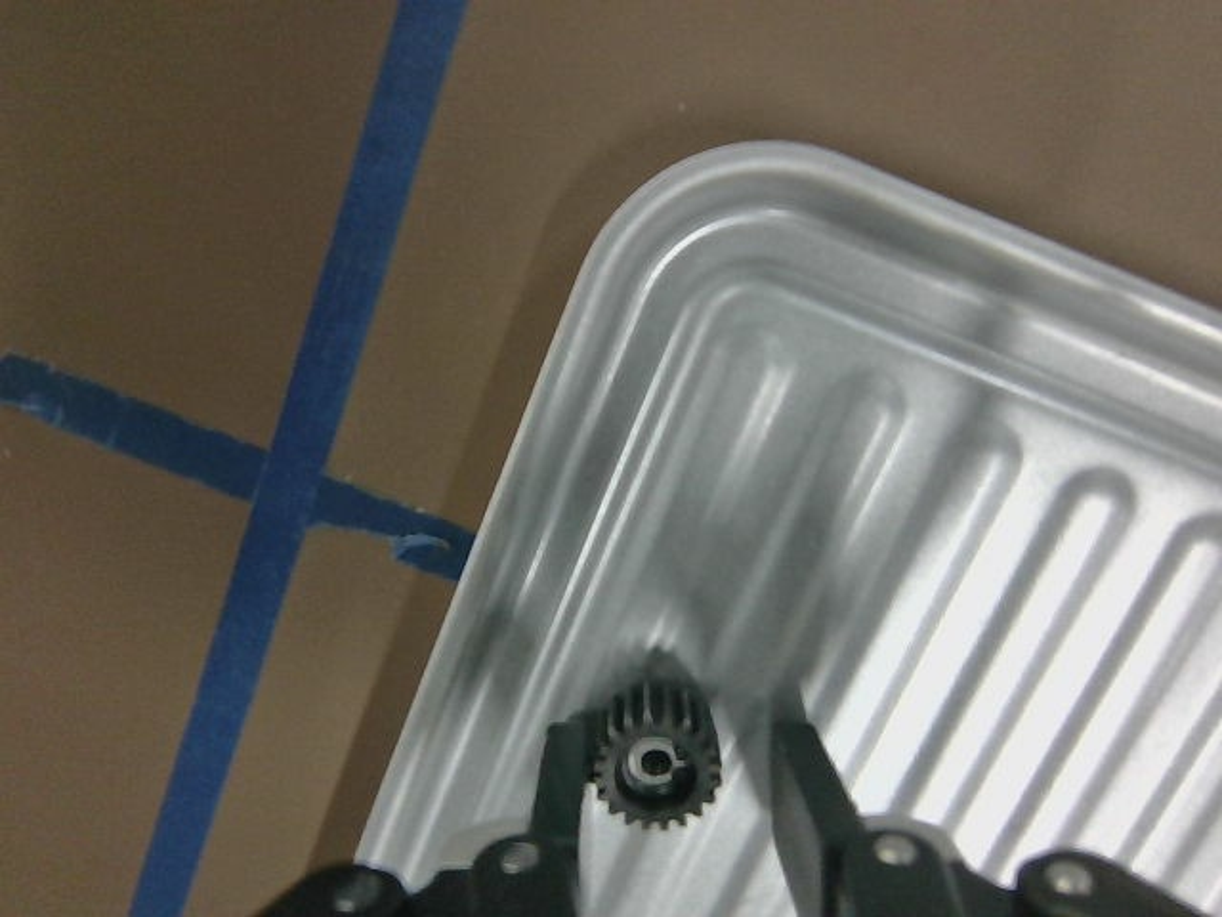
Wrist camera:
What's the depth to the ribbed metal tray at pixel column 867, row 449? Give it in centimeters. Roughly is fine.
Estimated at 14 cm.
gripper aperture needed for the small black toothed bearing gear at pixel column 659, row 755? Give it in centimeters. Roughly is fine.
About 2 cm.
How far is the small black toothed bearing gear at pixel column 659, row 755 from me, looking through this camera? Give it in centimeters. Roughly is fine.
Depth: 14 cm.
